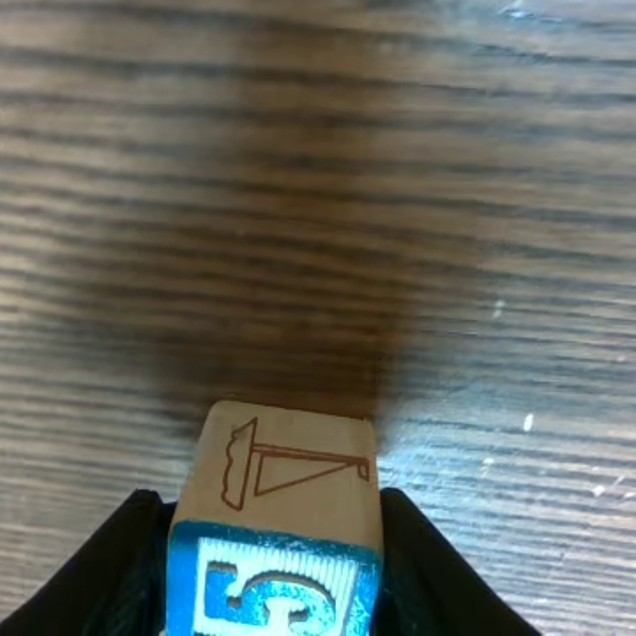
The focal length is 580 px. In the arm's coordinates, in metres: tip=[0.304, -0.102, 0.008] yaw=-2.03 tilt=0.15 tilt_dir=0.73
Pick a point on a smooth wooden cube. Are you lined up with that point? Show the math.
Smooth wooden cube: at (276, 541)
Where the gripper would land: (247, 521)
Error right in the picture ≈ 0.005 m
Error up in the picture ≈ 0.009 m, ignoring height (the point only appears below the landing spot because of the viewpoint)
Picture right, in the arm's axes = (cos(yaw), sin(yaw)) = (cos(-2.03), sin(-2.03)) = (-0.443, -0.896)
Picture up, in the arm's axes = (-sin(yaw), cos(yaw)) = (0.896, -0.443)
Move = error right * picture right + error up * picture up = 0.005 * (-0.443, -0.896) + 0.009 * (0.896, -0.443) = (0.006, -0.008) m
New position = tip + move = (0.304, -0.102) + (0.006, -0.008) = (0.310, -0.110) m
Distance to move = sqrt(0.006^2 + (-0.008)^2) = 0.010 m
Lined up (within 0.02 m)? 0.010 < 0.02, so yes
